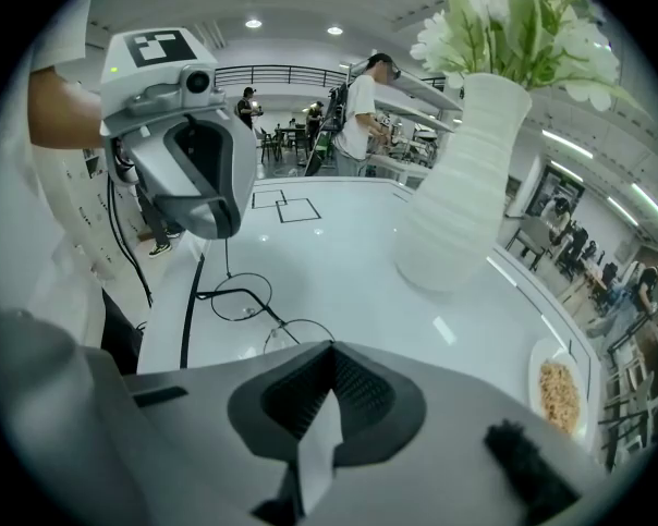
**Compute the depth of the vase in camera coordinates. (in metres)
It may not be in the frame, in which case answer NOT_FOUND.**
0.095 m

